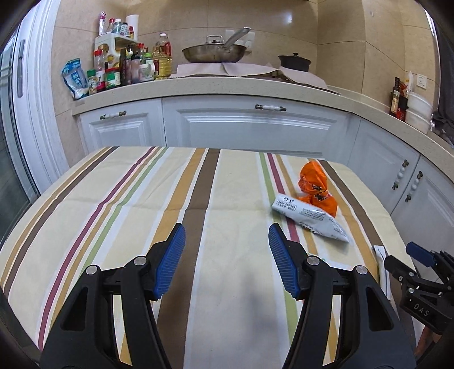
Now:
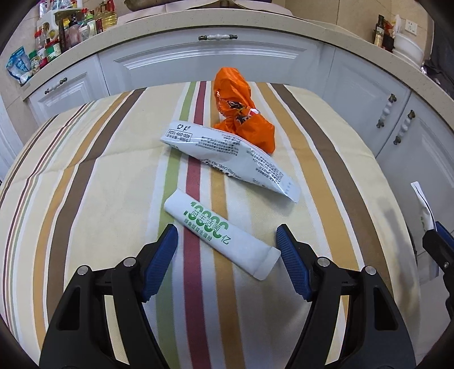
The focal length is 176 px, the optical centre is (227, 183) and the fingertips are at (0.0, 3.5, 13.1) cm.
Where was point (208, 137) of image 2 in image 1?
[307, 209]
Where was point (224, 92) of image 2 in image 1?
[309, 177]
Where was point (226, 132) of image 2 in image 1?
[311, 204]
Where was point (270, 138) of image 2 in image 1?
[335, 210]
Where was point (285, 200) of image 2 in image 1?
[344, 245]
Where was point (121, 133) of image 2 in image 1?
[219, 190]
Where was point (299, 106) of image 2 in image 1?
[341, 181]
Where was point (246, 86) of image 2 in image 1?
[325, 176]
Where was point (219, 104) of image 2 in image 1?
[304, 185]
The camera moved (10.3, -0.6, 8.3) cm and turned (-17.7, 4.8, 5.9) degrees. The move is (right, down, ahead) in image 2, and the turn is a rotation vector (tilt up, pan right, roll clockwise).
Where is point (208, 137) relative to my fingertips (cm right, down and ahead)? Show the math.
Same point in image 1: (307, 209)
Lens distortion: too large to triangulate
Estimated depth ≈ 13.9 cm
Right of the camera = (x − centre x) × depth / focal length = (208 − 227) × 13.9 / 176 = -1.5 cm
Down from the camera = (y − centre y) × depth / focal length = (137 − 183) × 13.9 / 176 = -3.6 cm
From the fingertips = (right, down, depth) − fingertips = (-1.5, -3.6, 13.9) − (0.0, 3.5, 13.1) = (-1.5, -7.1, 0.8) cm
Between the fingers? no
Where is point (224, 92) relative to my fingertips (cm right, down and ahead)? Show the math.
Same point in image 1: (309, 177)
Lens distortion: too large to triangulate
Estimated depth ≈ 15.7 cm
Right of the camera ≈ -0.3 cm
Down from the camera ≈ -9.0 cm
From the fingertips = (right, down, depth) − fingertips = (-0.3, -9.0, 15.7) − (0.0, 3.5, 13.1) = (-0.3, -12.5, 2.6) cm
Between the fingers? no
